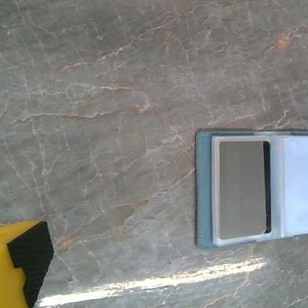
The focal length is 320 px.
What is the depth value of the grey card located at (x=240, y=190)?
Its depth is about 28.6cm.

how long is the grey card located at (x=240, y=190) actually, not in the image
It measures roughly 8.5cm.

